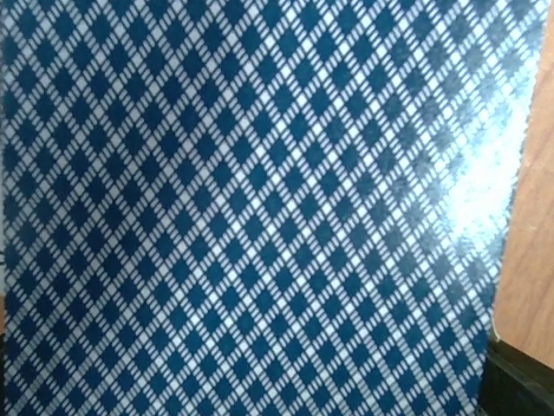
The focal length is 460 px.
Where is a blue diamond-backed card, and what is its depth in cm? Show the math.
Pixel: (264, 131)
Edges: (5, 192), (509, 201)
Apparent size = √((509 − 5)² + (201 − 192)²) = 504 px
True size ≈ 6.4 cm
Depth = focal length × true size / apparent size = 460 × 6.4 / 504 = 5.8 cm
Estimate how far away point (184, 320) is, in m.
0.061
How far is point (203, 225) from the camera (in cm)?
5.8
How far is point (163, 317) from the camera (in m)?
0.060
